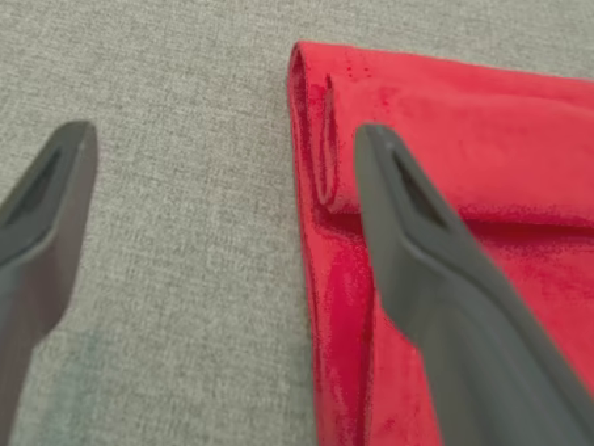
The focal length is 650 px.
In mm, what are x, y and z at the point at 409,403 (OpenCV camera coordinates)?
(23, 36, 145)

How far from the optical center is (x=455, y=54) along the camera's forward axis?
0.220m

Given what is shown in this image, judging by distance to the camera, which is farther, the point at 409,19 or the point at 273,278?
the point at 409,19

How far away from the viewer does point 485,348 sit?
0.074 metres

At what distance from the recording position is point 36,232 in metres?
0.077

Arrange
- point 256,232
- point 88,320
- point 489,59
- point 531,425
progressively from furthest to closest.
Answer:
point 489,59, point 256,232, point 88,320, point 531,425

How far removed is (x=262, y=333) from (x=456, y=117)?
0.243 feet

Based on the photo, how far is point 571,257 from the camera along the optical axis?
0.176 m

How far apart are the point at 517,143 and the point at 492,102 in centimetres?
1.3

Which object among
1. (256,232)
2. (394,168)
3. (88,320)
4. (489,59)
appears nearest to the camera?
(394,168)

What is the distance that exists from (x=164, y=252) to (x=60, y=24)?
0.279 feet

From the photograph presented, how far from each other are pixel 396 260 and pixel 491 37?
17.0 centimetres

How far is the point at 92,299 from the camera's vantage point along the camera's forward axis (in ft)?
0.479

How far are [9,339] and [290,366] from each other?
0.087 m

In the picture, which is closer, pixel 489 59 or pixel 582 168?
pixel 582 168

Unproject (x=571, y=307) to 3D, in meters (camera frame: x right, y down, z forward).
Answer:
(0.066, 0.019, 0.170)

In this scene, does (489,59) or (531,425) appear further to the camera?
(489,59)

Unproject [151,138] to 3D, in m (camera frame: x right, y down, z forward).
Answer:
(-0.039, -0.023, 0.171)

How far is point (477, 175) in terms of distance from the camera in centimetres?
16.4

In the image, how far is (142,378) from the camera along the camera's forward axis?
0.463 feet

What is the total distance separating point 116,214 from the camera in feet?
0.515

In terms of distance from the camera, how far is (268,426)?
0.144 metres

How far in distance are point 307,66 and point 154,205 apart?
0.192ft
